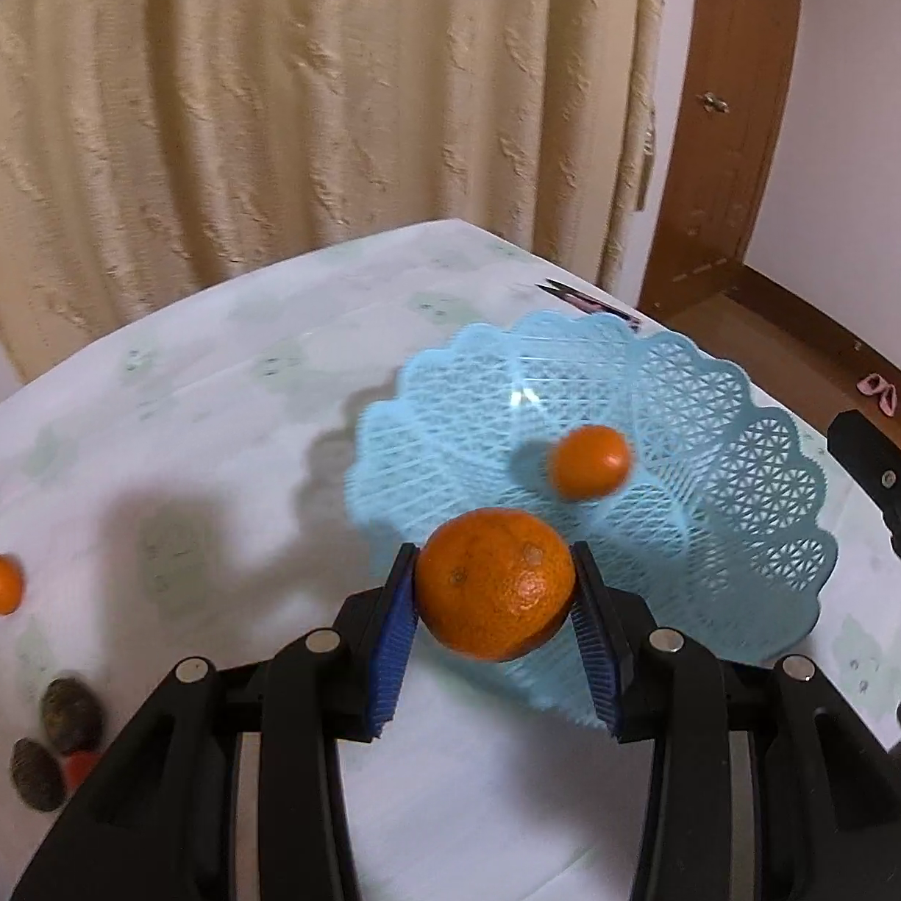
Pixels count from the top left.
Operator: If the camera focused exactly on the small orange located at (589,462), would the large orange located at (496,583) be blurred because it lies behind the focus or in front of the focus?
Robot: In front of the focus
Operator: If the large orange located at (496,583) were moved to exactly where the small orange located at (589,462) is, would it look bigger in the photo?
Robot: No
